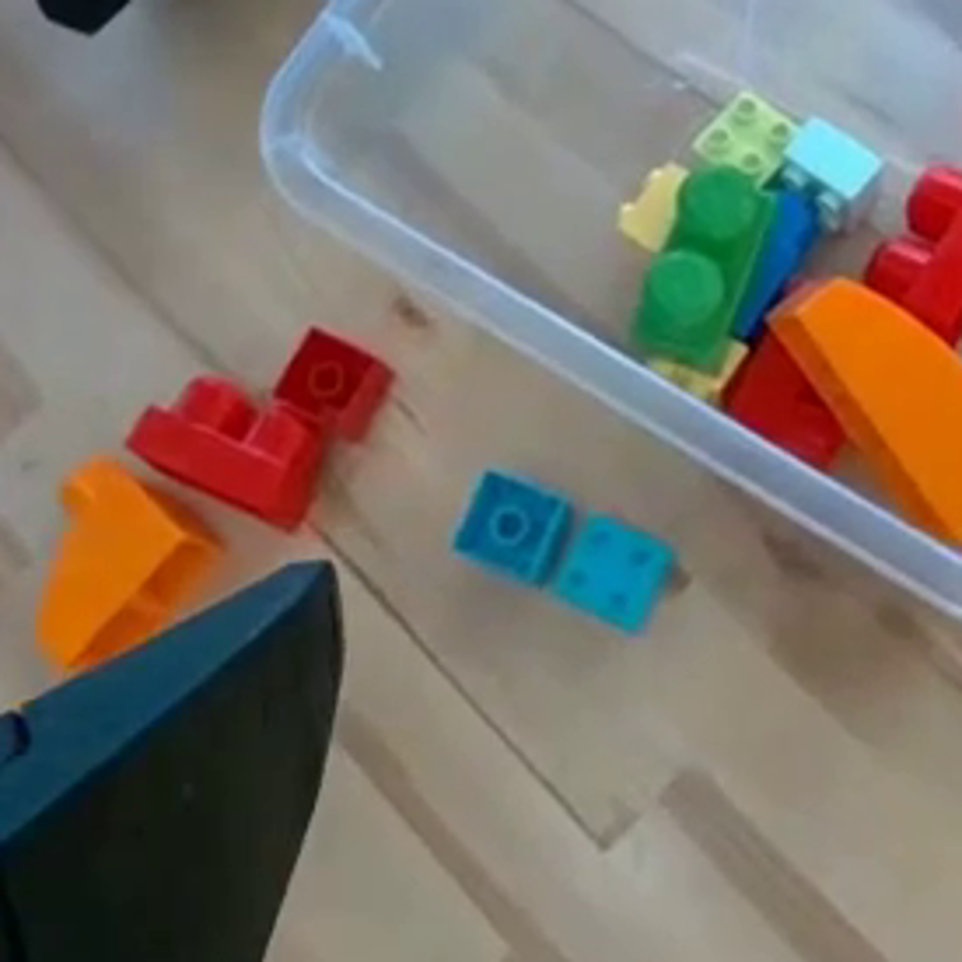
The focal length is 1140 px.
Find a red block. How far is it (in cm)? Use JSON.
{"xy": [243, 453], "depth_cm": 41.1}
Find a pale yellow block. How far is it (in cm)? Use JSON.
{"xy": [645, 218], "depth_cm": 41.2}
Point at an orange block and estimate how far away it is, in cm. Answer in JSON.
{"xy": [949, 435], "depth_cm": 36.6}
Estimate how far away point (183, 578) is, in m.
0.422
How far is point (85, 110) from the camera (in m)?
0.498
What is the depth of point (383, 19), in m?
0.334
